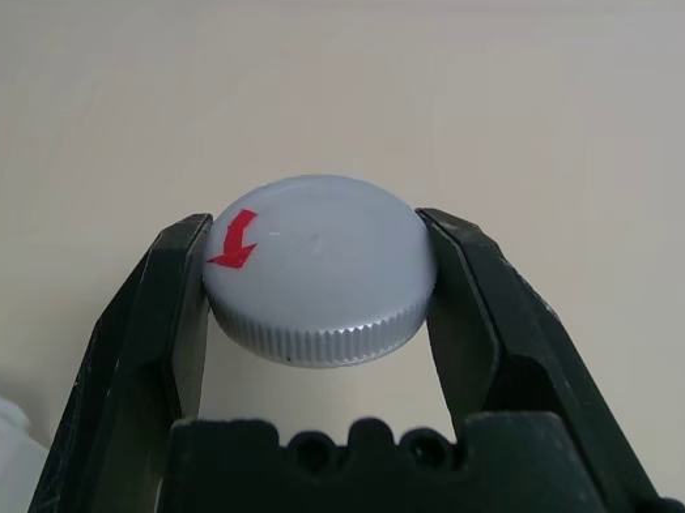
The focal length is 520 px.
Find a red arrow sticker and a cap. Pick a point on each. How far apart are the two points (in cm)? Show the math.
Red arrow sticker: at (234, 251), depth: about 10.9 cm
Cap: at (322, 268), depth: about 10.4 cm
Gap across the image: about 1.8 cm
Depth gap = 10.9 - 10.4 = 0.5 cm
Total distance = sqrt(gap across the image^2 + depth gap^2) = sqrt(1.8^2 + 0.5^2) = 1.9 cm
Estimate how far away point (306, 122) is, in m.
0.321
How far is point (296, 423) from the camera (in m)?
0.206
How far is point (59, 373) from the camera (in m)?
0.226
